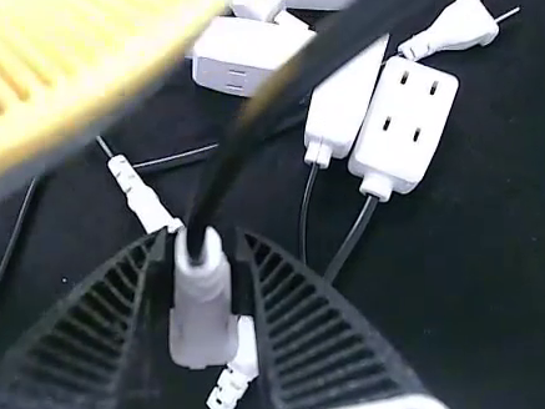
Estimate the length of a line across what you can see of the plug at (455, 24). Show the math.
Actual size: about 2.0 cm
Opposite edges: (444, 11), (473, 45)
Size in pixels = sqrt((473 - 444)^2 + (45 - 11)^2) = 45 px
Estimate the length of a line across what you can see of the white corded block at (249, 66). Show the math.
Actual size: about 3.0 cm
Opposite edges: (245, 95), (257, 21)
Size in pixels = sqrt((257 - 245)^2 + (95 - 21)^2) = 75 px
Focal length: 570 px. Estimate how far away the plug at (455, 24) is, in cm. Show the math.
Depth = focal length * actual size / size in pixels = 570 * 2.0 / 45 = 25.3 cm
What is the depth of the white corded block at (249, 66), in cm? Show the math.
Depth = focal length * actual size / size in pixels = 570 * 3.0 / 75 = 22.8 cm
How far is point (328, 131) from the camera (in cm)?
21.0
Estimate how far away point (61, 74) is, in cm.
6.8
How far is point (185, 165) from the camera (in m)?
0.234
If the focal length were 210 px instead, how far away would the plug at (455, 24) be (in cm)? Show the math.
Depth = focal length * actual size / size in pixels = 210 * 2.0 / 45 = 9.3 cm
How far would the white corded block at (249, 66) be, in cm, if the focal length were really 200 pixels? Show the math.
Depth = focal length * actual size / size in pixels = 200 * 3.0 / 75 = 8.0 cm
